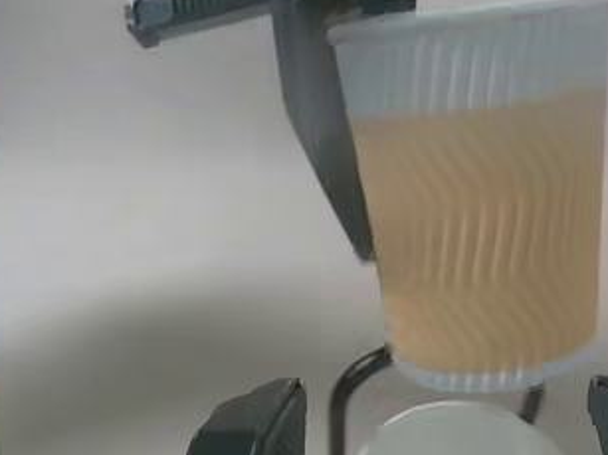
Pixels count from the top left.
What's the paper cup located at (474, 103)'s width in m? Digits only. 0.057
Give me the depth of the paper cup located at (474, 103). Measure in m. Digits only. 0.170
